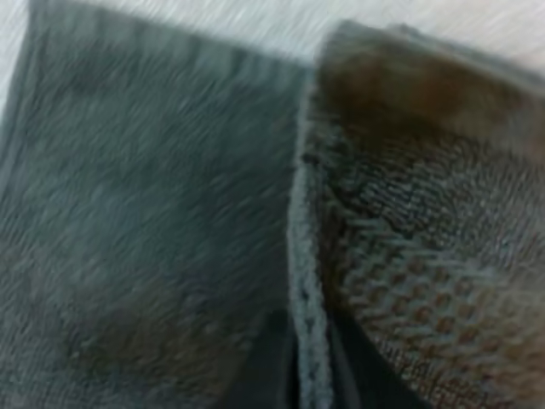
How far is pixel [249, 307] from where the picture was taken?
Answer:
Around 0.15 m.
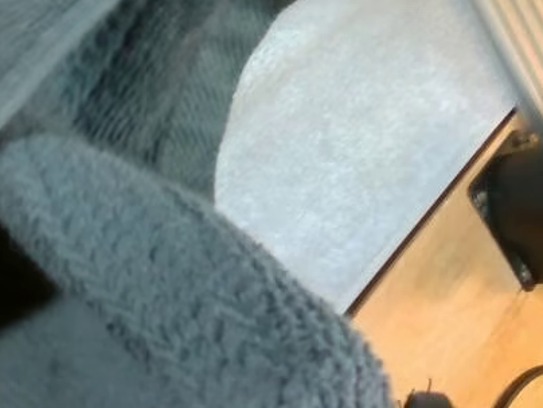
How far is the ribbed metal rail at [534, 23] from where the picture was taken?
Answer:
Around 0.60 m.
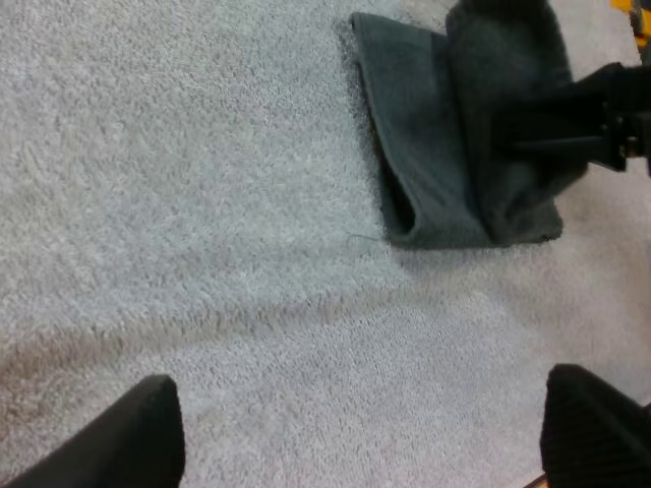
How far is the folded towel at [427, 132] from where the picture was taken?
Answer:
Around 0.39 m.
